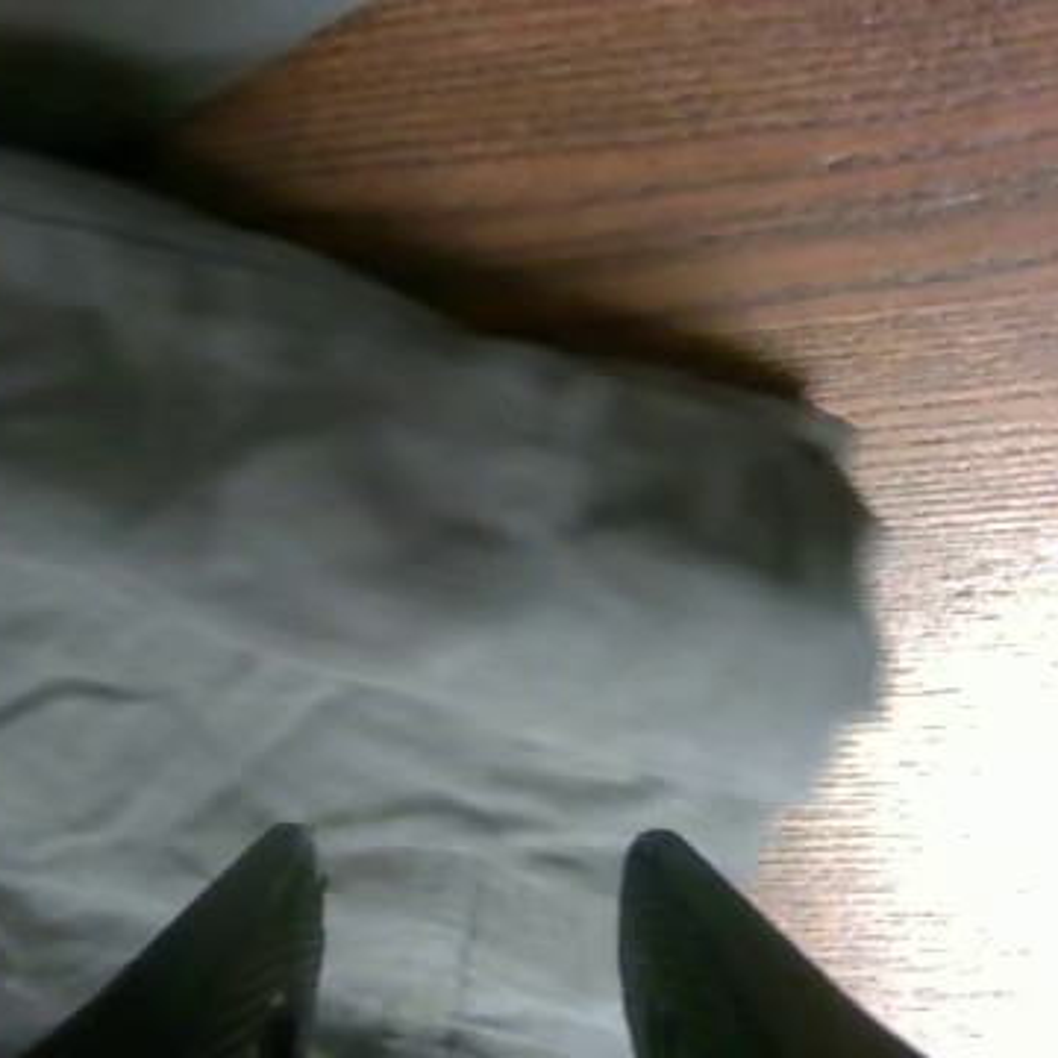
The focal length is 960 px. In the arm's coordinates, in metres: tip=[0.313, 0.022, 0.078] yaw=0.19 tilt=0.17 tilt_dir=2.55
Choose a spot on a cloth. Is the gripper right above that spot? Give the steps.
Cloth: at (127, 530)
Going straight down, the gripper lands at: (519, 603)
Error right in the picture ≈ -0.067 m
Error up in the picture ≈ 0.011 m
Picture right, in the arm's axes = (cos(yaw), sin(yaw)) = (cos(0.19), sin(0.19)) = (0.982, 0.189)
Picture up, in the arm's axes = (-sin(yaw), cos(yaw)) = (-0.189, 0.982)
Move = error right × picture right + error up × picture up = -0.067 × (0.982, 0.189) + 0.011 × (-0.189, 0.982) = (-0.068, -0.002) m
Goal = tip + move = (0.313, 0.022) + (-0.068, -0.002) = (0.245, 0.020) m
Length of the move = √((-0.068)² + (-0.002)²) = 0.068 m
Lined up (within 0.02 m)? 0.068 ≥ 0.02, so no
